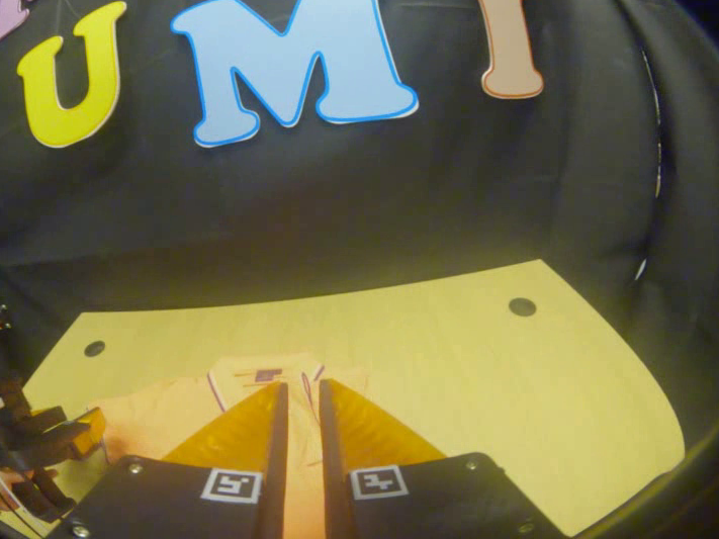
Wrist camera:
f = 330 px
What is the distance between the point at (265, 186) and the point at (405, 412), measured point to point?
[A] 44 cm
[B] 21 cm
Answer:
A
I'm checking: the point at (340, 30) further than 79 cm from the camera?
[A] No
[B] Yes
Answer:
A
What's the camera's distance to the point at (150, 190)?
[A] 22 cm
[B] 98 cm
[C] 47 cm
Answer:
C
